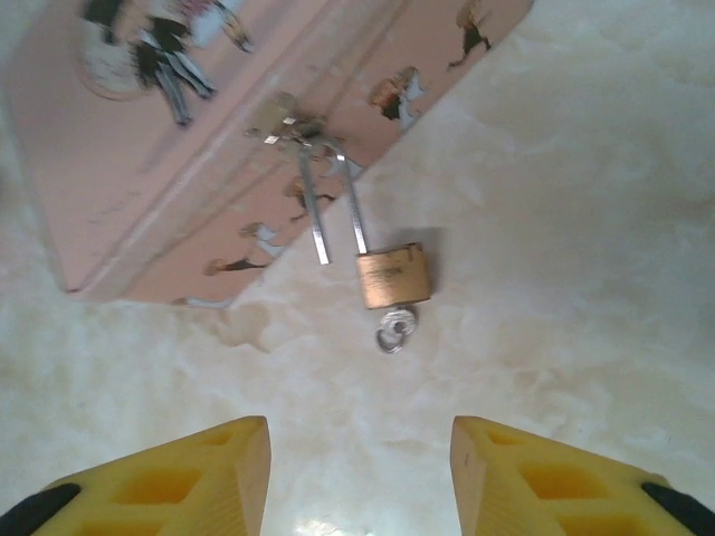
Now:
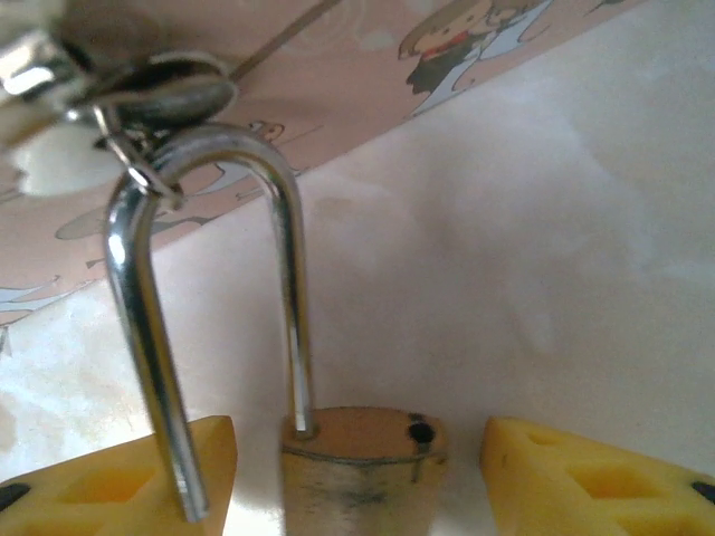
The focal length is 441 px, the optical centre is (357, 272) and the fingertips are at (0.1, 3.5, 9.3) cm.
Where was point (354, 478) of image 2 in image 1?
[386, 260]
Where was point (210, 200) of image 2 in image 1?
[330, 183]
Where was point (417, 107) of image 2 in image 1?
[402, 129]
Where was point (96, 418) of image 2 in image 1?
[300, 299]
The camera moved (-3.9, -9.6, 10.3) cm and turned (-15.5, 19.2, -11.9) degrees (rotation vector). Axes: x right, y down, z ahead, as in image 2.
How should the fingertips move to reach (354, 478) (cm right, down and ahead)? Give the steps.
Same point in image 1: (386, 260)
Lens distortion: small
Corrected for the turn = (386, 260) rotated by (15.5, -19.2, 11.9) degrees = (249, 124)
Disparity in y = 124 - 478 = -354 px
Pixels from centre = 124 - 272 = -148 px
Depth = (focal length * move down - pixels from centre * move ahead) / disparity = (441 * (-9.6) - (-148) * 10.3) / (-354) = (-4233.6 - (-1524.4)) / (-354) = -2709.2 / (-354) = 7.7 cm
Right of the camera = (x - centre x) * depth / focal length = (354 - 357) * 7.7 / 441 = -0.1 cm
Down from the camera = (y - centre y) * depth / focal length = (478 - 272) * 7.7 / 441 = 3.6 cm
From the fingertips = (right, down, depth) - fingertips = (-0.1, 3.6, 7.7) - (0.1, 3.5, 9.3) = (-0.2, 0.1, -1.6) cm
If I closed now, would that point be between the fingertips? yes
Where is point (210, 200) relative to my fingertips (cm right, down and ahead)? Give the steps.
Same point in image 1: (330, 183)
Lens distortion: small
Corrected for the turn = (330, 183) rotated by (15.5, -19.2, 11.9) degrees = (199, 13)
Disparity in y = 13 - 200 = -187 px
Pixels from centre = 13 - 272 = -259 px
Depth = (focal length * move down - pixels from centre * move ahead) / disparity = (441 * (-9.6) - (-259) * 10.3) / (-187) = (-4233.6 - (-2667.7)) / (-187) = -1565.9 / (-187) = 8.4 cm
Right of the camera = (x - centre x) * depth / focal length = (210 - 357) * 8.4 / 441 = -2.8 cm
Down from the camera = (y - centre y) * depth / focal length = (200 - 272) * 8.4 / 441 = -1.4 cm
From the fingertips = (right, down, depth) - fingertips = (-2.8, -1.4, 8.4) - (0.1, 3.5, 9.3) = (-2.9, -4.9, -0.9) cm
If I closed now, would that point be between the fingertips? no
